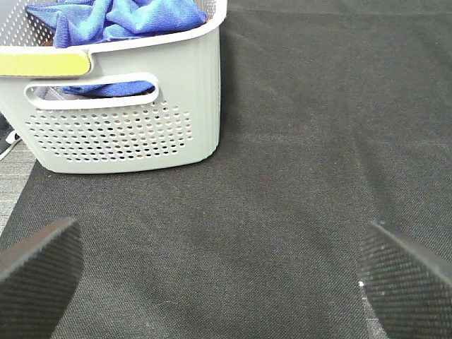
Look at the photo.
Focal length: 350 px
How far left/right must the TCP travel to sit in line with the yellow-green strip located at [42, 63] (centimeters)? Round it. 15 cm to the left
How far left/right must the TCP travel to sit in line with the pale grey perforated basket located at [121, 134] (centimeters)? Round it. 11 cm to the left
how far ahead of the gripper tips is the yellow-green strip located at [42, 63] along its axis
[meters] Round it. around 0.20 m
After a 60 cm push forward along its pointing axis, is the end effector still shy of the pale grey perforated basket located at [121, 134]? no
